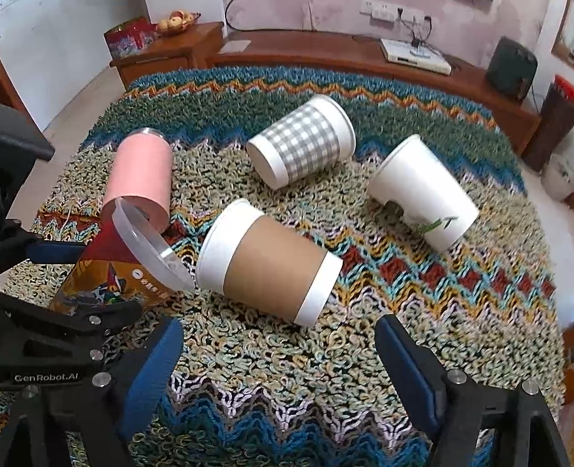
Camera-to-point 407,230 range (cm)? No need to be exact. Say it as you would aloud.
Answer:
Twenty-five centimetres.
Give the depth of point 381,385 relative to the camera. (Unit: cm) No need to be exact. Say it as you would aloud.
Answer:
Eighteen centimetres.
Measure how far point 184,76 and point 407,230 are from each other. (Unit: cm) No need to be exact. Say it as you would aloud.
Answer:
Forty-four centimetres.
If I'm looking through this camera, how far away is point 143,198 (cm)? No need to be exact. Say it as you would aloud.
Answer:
Twenty-one centimetres.
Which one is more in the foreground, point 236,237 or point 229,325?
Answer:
Point 236,237.
